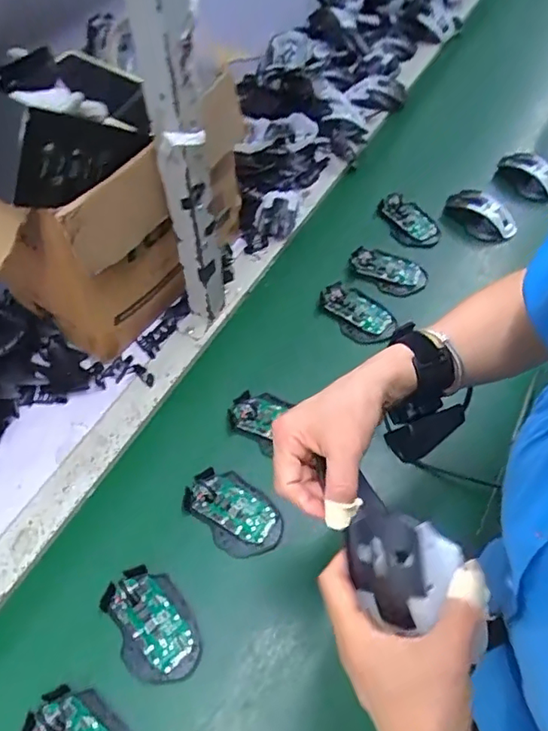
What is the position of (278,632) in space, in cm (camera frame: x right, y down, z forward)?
(0.5, 26.5, 54.4)

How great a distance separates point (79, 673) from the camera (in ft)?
1.713

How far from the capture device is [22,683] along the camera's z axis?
0.512 metres

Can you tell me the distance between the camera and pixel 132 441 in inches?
26.24

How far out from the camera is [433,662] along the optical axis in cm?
28.9

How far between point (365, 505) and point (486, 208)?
2.128ft

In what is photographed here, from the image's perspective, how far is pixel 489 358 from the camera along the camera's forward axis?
449mm

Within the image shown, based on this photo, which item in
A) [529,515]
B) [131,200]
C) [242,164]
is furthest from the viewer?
[242,164]

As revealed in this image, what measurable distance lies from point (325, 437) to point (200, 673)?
30.0 centimetres

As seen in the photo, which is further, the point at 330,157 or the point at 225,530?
the point at 330,157

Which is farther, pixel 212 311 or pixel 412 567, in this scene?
pixel 212 311

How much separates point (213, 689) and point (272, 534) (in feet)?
0.507

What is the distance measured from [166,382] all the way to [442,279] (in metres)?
0.435

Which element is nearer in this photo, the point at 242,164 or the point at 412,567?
the point at 412,567

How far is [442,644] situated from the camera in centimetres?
29.1

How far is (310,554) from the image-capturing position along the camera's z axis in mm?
586

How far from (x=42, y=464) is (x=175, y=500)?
0.576 feet

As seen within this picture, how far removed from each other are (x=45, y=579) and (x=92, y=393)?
23.0 cm

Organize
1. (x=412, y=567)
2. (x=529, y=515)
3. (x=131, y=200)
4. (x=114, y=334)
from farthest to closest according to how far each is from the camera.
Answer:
(x=114, y=334)
(x=131, y=200)
(x=412, y=567)
(x=529, y=515)

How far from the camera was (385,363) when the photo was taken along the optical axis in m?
0.418

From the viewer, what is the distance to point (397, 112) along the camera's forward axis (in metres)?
1.053

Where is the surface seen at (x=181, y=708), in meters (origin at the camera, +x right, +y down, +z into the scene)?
(-0.086, 0.317, 0.507)

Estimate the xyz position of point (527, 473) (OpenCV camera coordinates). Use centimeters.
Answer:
(13.8, 5.9, 29.8)
